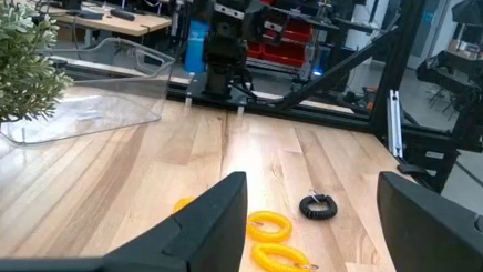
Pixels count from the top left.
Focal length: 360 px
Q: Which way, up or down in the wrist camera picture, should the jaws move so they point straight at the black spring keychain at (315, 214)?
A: down
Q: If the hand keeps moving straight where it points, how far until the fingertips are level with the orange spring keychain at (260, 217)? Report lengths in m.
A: 0.264
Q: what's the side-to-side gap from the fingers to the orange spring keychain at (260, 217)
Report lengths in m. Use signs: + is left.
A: 0.036
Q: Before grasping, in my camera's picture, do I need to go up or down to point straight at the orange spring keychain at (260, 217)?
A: down
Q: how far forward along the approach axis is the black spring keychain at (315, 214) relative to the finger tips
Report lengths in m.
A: 0.286
